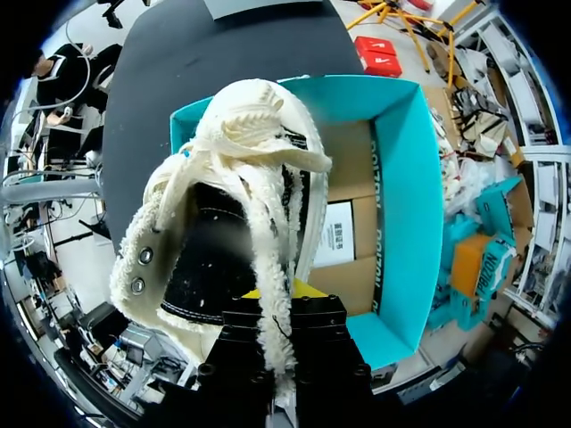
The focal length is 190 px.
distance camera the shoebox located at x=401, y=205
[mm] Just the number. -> 235
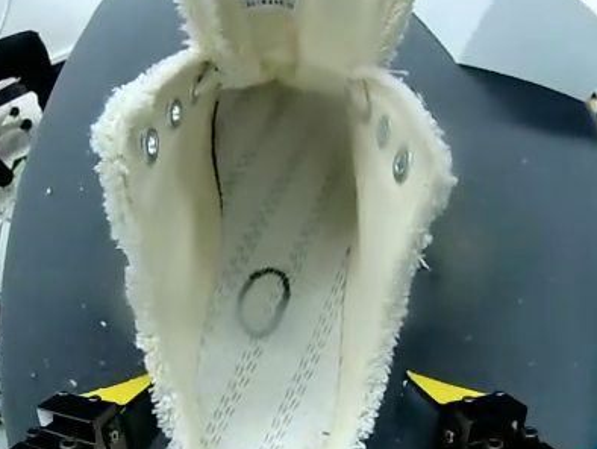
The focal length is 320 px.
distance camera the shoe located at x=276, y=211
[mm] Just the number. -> 163
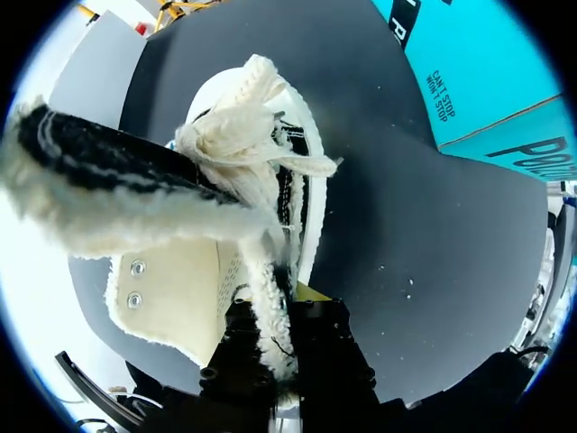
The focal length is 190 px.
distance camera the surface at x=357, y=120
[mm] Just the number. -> 137
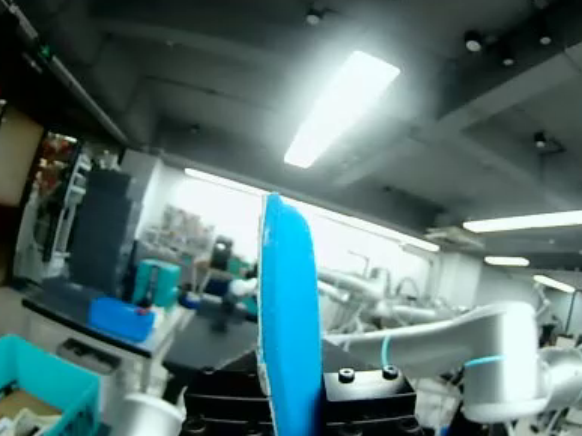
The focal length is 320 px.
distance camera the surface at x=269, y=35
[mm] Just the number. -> 2576
